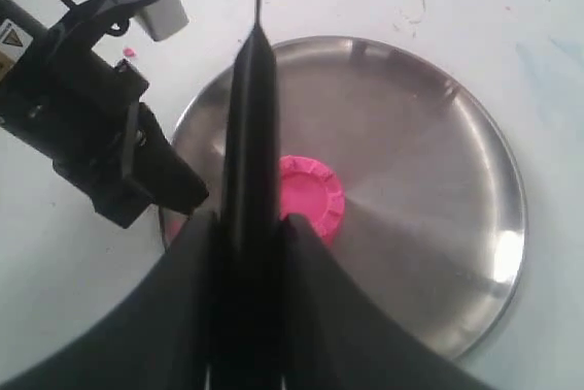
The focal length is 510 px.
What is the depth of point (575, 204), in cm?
37.7
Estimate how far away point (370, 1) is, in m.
0.481
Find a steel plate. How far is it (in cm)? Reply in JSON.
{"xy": [430, 241], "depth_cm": 36.5}
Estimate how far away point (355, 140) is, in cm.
40.5
